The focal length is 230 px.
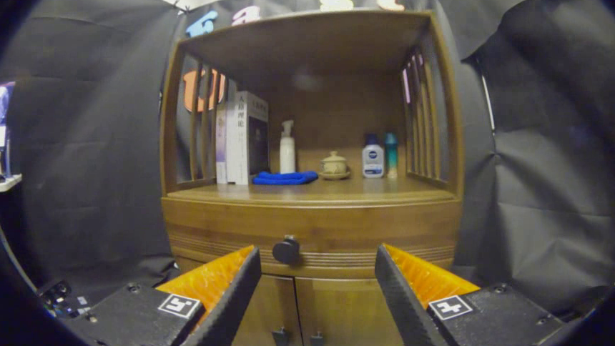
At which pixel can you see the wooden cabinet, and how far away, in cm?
(312, 298), 35.4 cm

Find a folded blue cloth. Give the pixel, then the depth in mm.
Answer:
(284,178), 566 mm

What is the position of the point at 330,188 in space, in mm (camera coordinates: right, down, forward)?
(46, 37, 476)

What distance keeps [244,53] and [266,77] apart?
18.6 cm

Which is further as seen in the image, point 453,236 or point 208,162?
point 208,162

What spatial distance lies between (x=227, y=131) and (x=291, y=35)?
1.045 feet

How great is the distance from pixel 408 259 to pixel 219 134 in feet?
1.890

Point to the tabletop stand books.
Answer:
(242, 137)

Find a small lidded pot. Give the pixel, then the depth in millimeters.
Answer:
[335,166], 607 millimeters

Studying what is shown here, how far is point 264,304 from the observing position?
373mm

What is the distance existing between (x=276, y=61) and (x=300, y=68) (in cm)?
9.0

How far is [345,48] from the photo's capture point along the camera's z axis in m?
0.472

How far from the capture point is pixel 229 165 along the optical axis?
22.80 inches

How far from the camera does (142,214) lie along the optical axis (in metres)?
0.986

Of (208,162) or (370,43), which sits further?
(208,162)

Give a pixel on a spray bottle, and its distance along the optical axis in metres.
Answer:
(288,148), 0.657 metres

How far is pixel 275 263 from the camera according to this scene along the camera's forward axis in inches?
14.15

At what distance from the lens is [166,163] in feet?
1.346

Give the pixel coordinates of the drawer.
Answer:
(360, 234)

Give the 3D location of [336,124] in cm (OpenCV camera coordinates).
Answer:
(8.6, -16.8, 67.4)

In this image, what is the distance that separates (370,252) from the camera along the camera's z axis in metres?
0.329

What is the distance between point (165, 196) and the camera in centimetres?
40.4

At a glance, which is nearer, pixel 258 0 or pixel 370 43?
pixel 370 43
